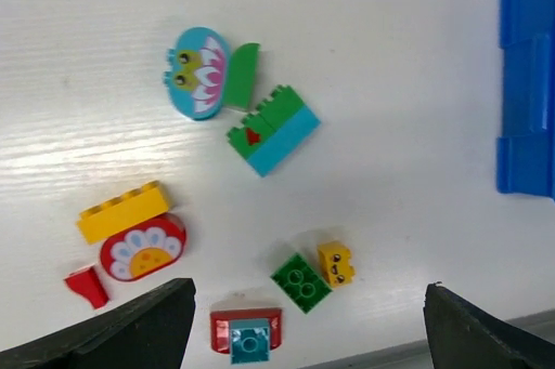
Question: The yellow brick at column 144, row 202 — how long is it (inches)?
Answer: 2.6 in.

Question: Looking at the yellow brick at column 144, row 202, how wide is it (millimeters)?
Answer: 25 mm.

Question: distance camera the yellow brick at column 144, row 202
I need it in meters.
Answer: 0.313 m.

